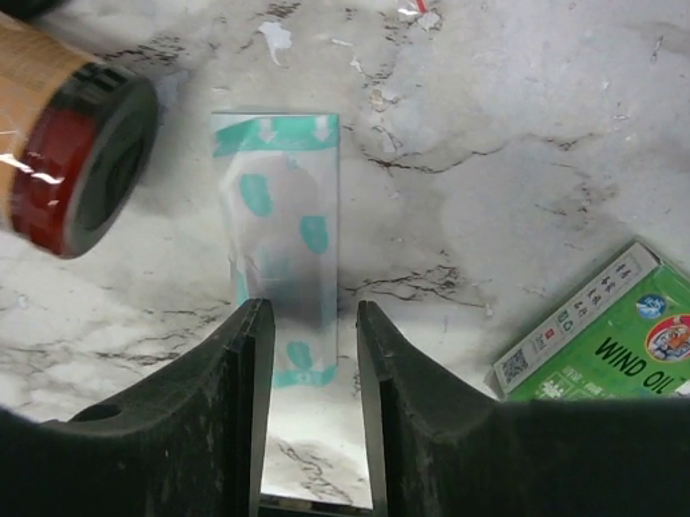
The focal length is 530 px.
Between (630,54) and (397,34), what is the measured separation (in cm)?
5.2

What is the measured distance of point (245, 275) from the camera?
0.156 m

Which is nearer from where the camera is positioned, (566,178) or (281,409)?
(566,178)

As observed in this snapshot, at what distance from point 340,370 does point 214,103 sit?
0.094m

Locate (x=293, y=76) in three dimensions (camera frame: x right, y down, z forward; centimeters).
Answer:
(-1.2, -4.4, 12.5)

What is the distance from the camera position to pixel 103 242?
15.6 cm

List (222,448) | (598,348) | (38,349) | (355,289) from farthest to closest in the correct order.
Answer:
(38,349), (355,289), (598,348), (222,448)

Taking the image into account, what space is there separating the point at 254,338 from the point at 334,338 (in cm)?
5.1

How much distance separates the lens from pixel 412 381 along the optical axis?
87 millimetres

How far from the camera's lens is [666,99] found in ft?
0.393

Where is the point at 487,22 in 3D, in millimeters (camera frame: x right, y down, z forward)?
(31, -52, 115)

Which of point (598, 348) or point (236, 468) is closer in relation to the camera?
point (236, 468)

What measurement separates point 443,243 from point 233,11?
0.080 metres

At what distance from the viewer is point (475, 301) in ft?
0.507

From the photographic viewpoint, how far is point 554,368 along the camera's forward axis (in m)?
0.141

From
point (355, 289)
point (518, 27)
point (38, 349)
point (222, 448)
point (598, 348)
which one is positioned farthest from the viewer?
point (38, 349)

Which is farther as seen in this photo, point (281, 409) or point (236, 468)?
point (281, 409)

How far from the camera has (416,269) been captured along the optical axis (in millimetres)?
151

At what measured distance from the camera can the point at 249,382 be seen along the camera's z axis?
113 millimetres

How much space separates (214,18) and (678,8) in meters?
0.101

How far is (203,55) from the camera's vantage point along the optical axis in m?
0.124

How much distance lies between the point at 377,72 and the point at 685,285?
8.9cm

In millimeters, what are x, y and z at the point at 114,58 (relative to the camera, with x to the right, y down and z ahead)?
(-57, -50, 127)
